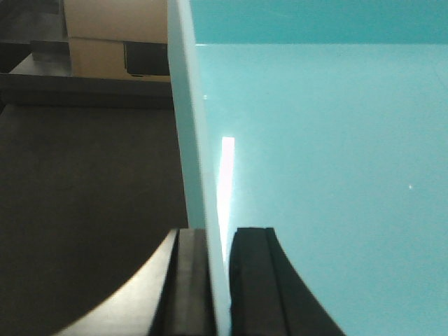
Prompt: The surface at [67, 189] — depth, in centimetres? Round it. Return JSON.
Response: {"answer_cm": 65}

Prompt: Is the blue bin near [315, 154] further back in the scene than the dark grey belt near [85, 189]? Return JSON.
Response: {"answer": false}

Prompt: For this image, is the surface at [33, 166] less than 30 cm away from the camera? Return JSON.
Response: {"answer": false}

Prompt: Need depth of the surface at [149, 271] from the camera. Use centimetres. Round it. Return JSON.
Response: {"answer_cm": 9}

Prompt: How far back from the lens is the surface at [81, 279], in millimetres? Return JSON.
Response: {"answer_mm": 520}

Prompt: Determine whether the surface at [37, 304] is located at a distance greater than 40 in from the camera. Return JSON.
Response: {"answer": false}

